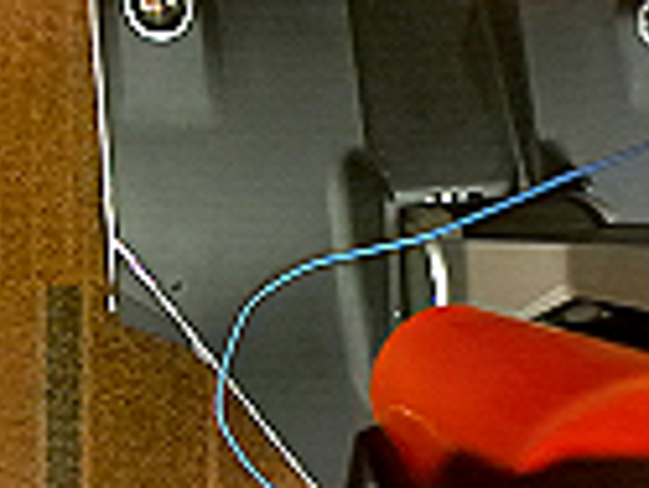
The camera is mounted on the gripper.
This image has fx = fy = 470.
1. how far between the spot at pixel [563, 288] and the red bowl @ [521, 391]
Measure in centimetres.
18.9 cm
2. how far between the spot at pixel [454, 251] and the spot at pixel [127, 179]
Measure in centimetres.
26.6 cm
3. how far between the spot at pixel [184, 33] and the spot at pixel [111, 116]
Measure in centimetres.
9.6 cm
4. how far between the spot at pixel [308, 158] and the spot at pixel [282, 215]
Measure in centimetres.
5.7 cm
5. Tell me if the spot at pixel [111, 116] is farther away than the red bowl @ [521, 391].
yes
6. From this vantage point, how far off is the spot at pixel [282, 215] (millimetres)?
406 mm
